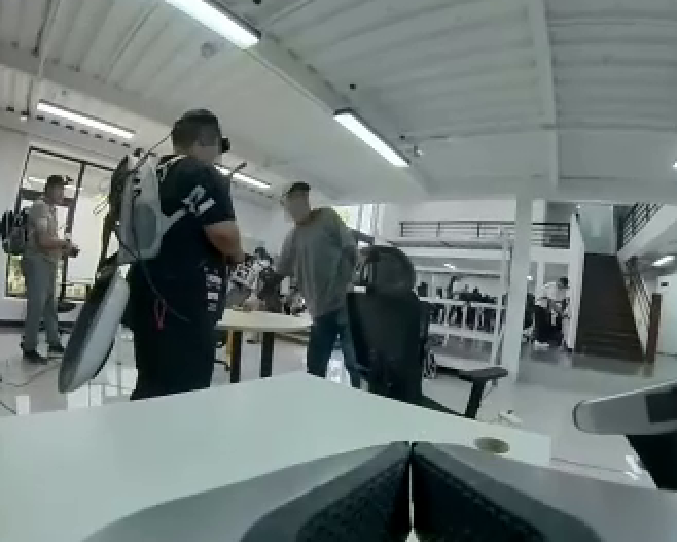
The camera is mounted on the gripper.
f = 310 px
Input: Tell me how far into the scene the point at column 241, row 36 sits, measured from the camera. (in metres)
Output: The range from the camera to the point at column 241, row 36 is 1.780 metres.
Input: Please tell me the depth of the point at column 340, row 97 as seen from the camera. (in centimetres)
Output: The point at column 340, row 97 sits 292.2 centimetres from the camera.
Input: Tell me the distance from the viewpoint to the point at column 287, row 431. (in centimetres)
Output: The z-distance from the camera to the point at column 287, row 431 is 45.7 centimetres.
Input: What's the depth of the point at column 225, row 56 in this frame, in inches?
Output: The point at column 225, row 56 has a depth from the camera of 98.5 inches.
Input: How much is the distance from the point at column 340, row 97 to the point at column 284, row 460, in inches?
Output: Straight-line distance, the point at column 340, row 97 to the point at column 284, row 460: 126.8 inches.
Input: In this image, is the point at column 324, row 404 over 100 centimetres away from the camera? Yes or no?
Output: No
